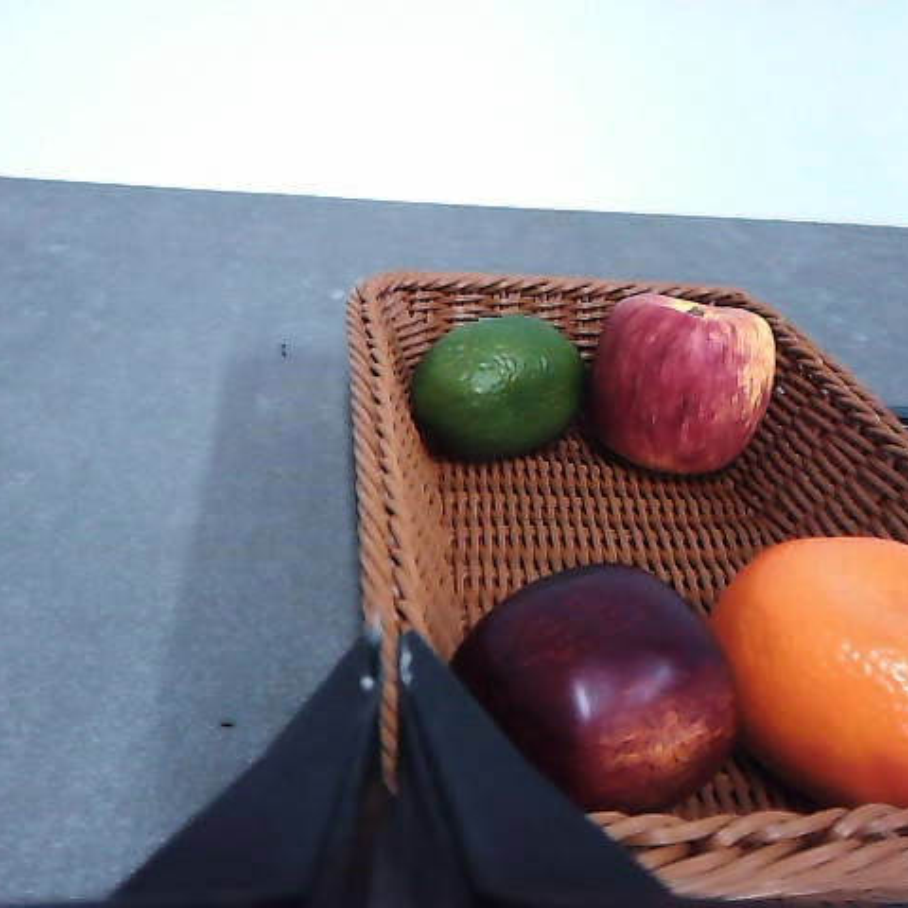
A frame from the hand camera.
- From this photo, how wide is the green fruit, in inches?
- 3 inches.
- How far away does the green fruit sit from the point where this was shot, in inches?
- 13 inches.
